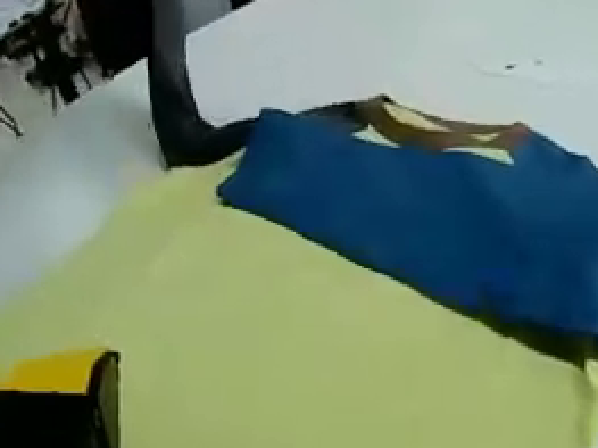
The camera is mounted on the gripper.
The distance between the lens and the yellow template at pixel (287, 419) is 9 in.
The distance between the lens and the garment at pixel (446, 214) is 12 in.
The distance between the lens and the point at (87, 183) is 17 in.
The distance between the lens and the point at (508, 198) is 12 in.
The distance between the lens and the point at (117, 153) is 18 in.
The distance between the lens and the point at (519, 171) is 12 in.
